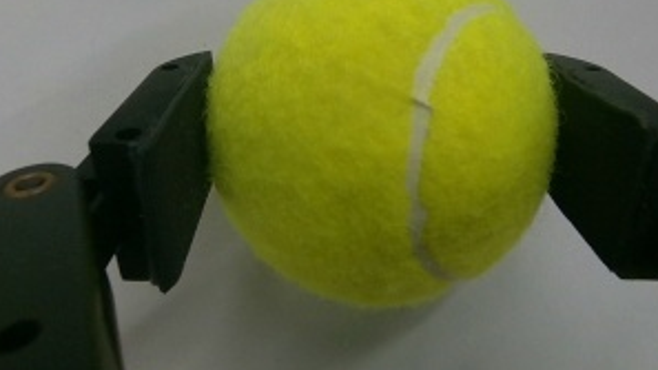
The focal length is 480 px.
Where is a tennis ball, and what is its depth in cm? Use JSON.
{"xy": [368, 85], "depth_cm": 7.2}
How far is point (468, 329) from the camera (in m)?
0.111
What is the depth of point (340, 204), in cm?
7.3
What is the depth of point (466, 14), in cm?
7.8
